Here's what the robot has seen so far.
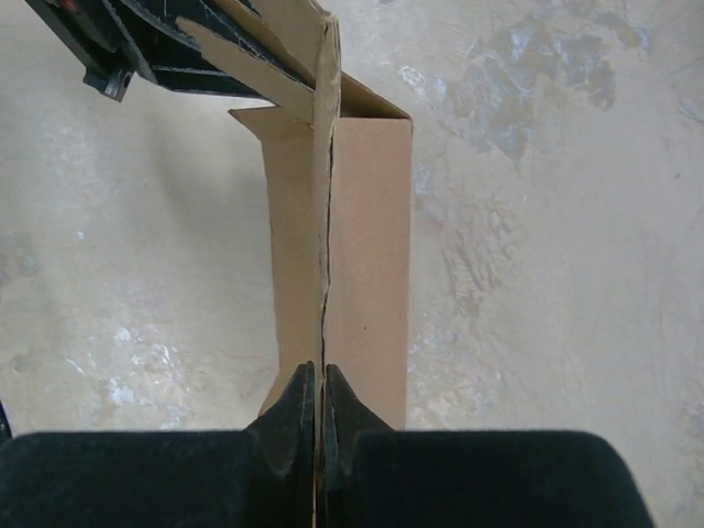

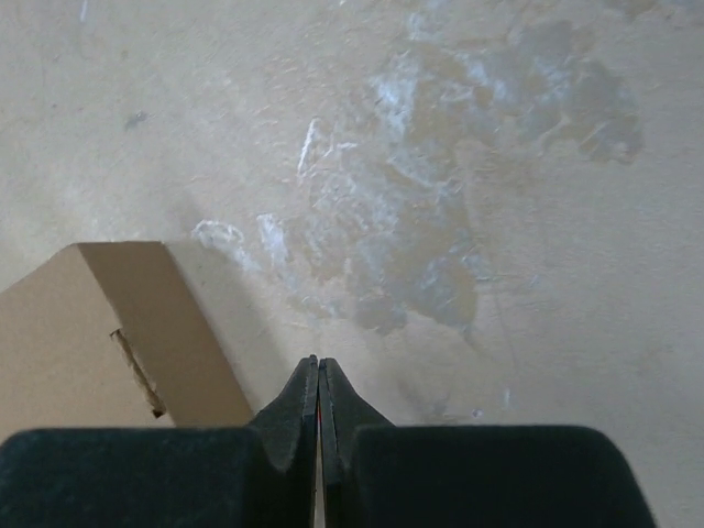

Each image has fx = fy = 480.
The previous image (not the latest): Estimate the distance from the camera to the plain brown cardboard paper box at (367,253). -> 0.211m.
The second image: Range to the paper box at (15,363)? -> 0.147m.
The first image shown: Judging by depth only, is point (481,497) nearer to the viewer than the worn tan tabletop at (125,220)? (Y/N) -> Y.
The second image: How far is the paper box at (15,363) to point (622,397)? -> 0.210m.
